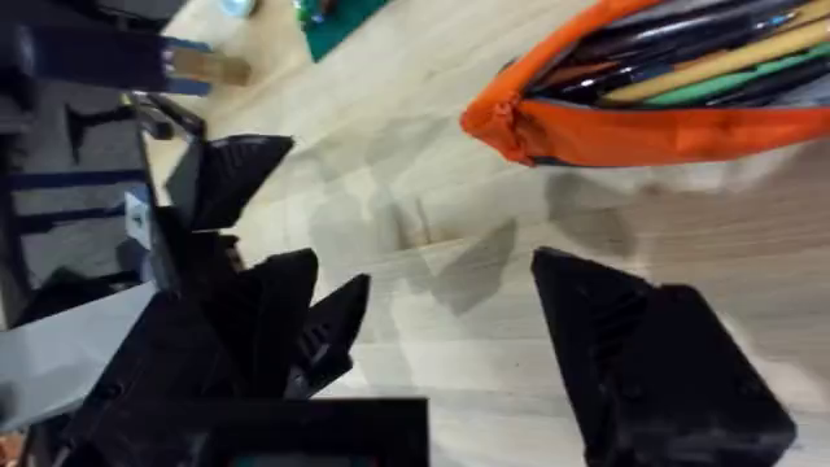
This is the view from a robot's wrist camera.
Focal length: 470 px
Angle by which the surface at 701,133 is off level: 24°
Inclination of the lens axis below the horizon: 48°
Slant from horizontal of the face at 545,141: 64°
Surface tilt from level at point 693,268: 0°
